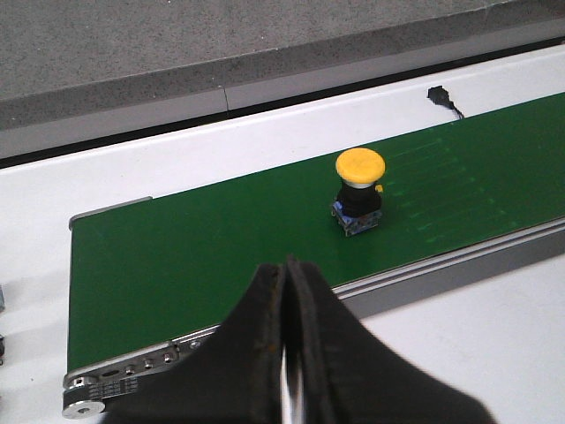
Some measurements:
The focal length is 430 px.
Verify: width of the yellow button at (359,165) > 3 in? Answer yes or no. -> No.
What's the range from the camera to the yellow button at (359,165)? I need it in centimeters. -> It's roughly 32.7 cm from the lens.
